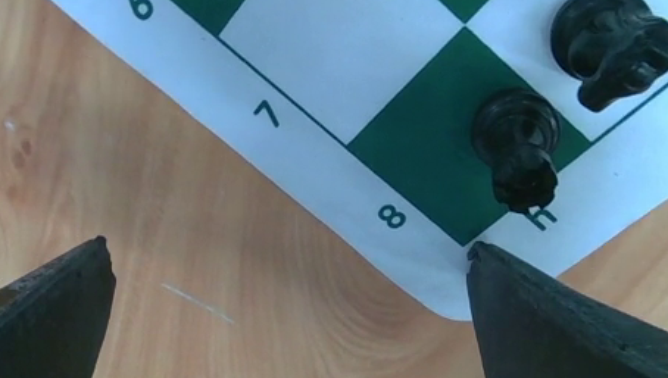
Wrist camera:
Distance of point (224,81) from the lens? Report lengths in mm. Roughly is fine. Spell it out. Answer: One hundred forty-two millimetres
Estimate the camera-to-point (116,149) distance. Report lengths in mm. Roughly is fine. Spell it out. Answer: One hundred fifty-seven millimetres
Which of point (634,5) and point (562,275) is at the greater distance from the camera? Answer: Point (562,275)
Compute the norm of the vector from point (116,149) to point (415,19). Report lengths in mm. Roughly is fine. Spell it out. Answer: Eighty millimetres
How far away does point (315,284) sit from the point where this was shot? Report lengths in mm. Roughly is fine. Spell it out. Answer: One hundred sixty-six millimetres
